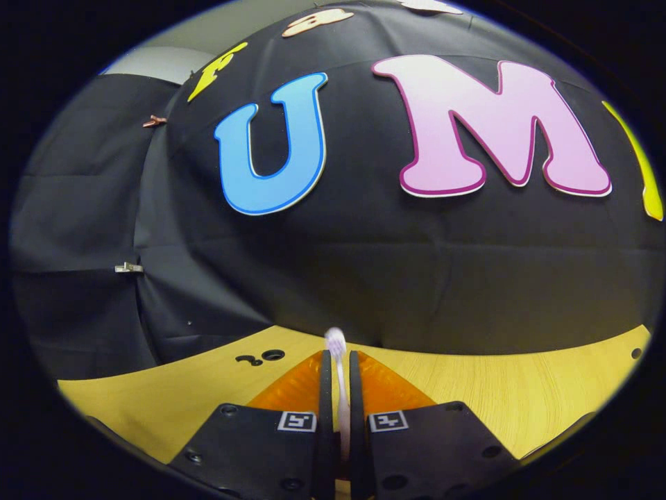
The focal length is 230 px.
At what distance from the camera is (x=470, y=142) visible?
0.234 metres

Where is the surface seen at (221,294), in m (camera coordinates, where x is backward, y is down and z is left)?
(-0.572, 0.144, 0.320)

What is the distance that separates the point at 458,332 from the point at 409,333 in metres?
0.095

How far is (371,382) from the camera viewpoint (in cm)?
9.0

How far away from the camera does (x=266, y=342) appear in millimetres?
483

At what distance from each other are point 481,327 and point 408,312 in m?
0.140

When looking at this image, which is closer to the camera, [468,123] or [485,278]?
[468,123]

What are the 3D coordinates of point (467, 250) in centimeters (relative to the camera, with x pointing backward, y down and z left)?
(-28.6, -0.1, -19.9)

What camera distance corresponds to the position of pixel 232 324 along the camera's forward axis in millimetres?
575

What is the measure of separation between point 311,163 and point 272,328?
483 millimetres

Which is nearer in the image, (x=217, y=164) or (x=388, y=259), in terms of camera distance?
(x=388, y=259)

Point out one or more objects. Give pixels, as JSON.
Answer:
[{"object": "toothbrush", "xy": [338, 347]}]

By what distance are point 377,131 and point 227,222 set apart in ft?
1.327

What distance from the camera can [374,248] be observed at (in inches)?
14.07

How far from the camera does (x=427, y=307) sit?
1.133 feet

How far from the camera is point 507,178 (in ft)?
0.733

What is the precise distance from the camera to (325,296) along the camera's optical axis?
17.58 inches

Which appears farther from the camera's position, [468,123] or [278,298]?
[278,298]
